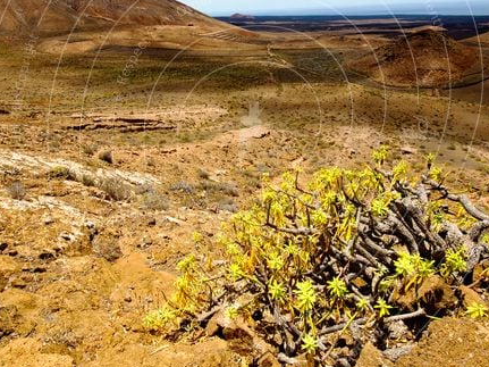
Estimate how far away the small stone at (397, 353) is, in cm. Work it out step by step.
Endpoints: (385, 358), (413, 343)
True size ≈ 27.9 cm
Size in pixels = sqrt((413 - 385)^2 + (358 - 343)^2) = 32 px
Focal length ≈ 390 px
Depth = focal length * true size / size in pixels = 390 * 27.9 / 32 = 340.0 cm
